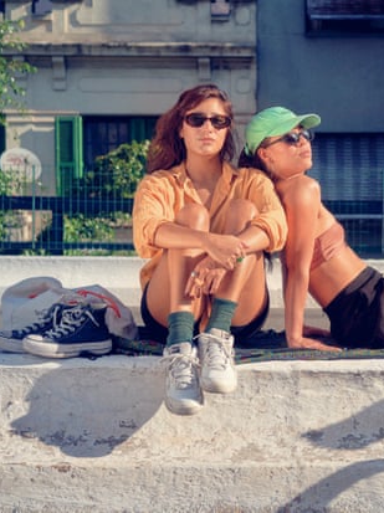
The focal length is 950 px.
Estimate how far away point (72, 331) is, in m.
3.725
